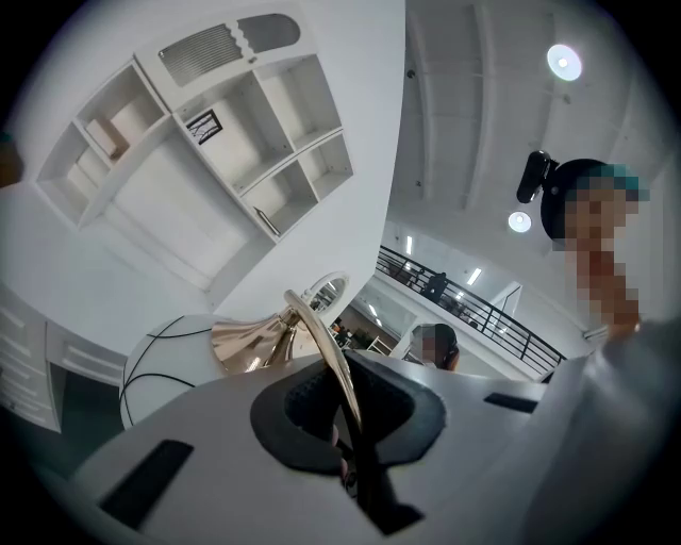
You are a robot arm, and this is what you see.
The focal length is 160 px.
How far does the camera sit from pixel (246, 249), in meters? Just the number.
0.84
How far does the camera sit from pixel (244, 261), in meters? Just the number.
0.79
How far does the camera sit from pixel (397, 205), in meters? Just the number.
5.90
